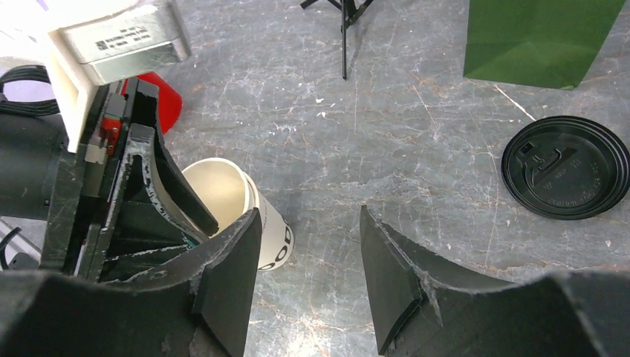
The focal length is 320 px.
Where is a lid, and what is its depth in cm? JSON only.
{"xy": [565, 163], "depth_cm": 28.6}
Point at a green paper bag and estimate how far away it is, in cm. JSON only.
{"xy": [536, 39], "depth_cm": 29.8}
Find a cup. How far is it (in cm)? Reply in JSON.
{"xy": [223, 187], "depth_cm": 28.4}
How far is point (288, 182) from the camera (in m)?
0.395
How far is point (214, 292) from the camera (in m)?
0.079
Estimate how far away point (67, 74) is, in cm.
12.4
